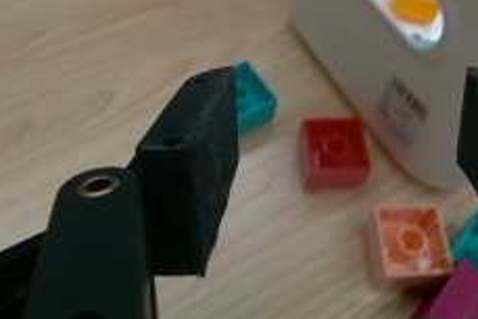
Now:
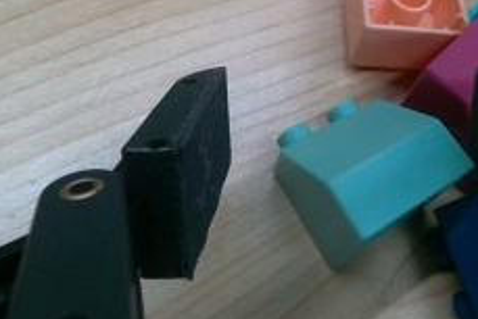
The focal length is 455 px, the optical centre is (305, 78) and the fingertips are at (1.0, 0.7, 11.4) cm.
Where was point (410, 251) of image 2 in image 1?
out of view
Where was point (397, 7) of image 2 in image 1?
[404, 253]
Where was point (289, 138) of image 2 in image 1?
out of view
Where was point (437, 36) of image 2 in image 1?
[431, 277]
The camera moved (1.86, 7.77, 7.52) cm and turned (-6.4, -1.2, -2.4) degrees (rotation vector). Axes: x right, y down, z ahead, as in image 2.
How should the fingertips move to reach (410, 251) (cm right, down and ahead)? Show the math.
In image 1: out of view, so can't triangulate
Depth by eye ≈ 11.9 cm
Right of the camera = (x - centre x) × depth / focal length = (410 - 305) × 11.9 / 455 = 2.7 cm
Down from the camera = (y - centre y) × depth / focal length = (251 - 78) × 11.9 / 455 = 4.5 cm
Offset = (right, down, depth) - fingertips = (2.7, 4.5, 11.9) - (1.0, 0.7, 11.4) = (1.7, 3.8, 0.5) cm
If I closed now, would that point be between the fingertips? no
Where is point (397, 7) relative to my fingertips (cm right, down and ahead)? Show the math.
In image 1: (404, 253)
Lens distortion: small
With the camera's turn undone = (404, 253) rotated by (6.4, 1.2, 2.4) degrees = (404, 201)
Parallax in y = 201 - 7 = 194 px
Pixels from centre = 201 - 78 = 123 px
Depth = (focal length × move down - pixels from centre × move ahead) / parallax = (455 × 7.77 - 123 × 7.52) / 194 = (3535.35 - 924.96) / 194 = 2610.39 / 194 = 13.5 cm
Right of the camera = (x - centre x) × depth / focal length = (397 - 305) × 13.5 / 455 = 2.7 cm
Down from the camera = (y - centre y) × depth / focal length = (7 - 78) × 13.5 / 455 = -2.1 cm
Offset = (right, down, depth) - fingertips = (2.7, -2.1, 13.5) - (1.0, 0.7, 11.4) = (1.7, -2.8, 2.1) cm
If I closed now, would that point be between the fingertips? no
